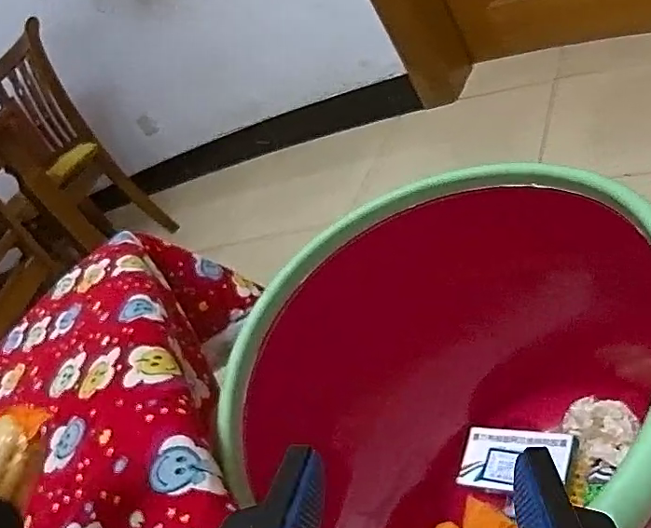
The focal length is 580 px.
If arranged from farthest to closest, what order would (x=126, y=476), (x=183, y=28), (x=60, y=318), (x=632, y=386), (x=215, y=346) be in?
(x=183, y=28) → (x=215, y=346) → (x=60, y=318) → (x=632, y=386) → (x=126, y=476)

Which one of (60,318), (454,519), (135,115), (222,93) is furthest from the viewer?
(135,115)

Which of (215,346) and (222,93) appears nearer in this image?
(215,346)

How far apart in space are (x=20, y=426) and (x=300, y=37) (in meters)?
1.65

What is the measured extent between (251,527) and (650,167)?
45.26 inches

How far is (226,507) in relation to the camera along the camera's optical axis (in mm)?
211

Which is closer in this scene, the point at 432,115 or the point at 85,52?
the point at 432,115

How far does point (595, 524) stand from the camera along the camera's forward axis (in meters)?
0.08

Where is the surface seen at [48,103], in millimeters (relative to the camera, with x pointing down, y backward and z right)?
(-550, -1753, -956)

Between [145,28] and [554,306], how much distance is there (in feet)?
6.15

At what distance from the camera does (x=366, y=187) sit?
1509 mm

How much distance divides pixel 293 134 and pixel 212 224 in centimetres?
40.9

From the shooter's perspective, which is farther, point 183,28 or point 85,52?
point 85,52

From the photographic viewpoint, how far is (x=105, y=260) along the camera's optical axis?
0.47 m

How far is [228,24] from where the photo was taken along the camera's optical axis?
1710 millimetres

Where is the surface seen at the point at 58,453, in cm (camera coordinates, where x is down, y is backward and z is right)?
(10.2, -29.3, -15.7)

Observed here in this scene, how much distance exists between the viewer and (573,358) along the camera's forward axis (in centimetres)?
37.8

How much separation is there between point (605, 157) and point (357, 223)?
3.163ft

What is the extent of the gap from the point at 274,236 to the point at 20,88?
44.27 inches

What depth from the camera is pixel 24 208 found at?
1.45m

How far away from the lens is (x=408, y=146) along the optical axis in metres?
1.56

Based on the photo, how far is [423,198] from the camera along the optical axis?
0.33m

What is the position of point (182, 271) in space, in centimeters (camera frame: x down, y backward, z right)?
(0.6, -54.7, -13.9)
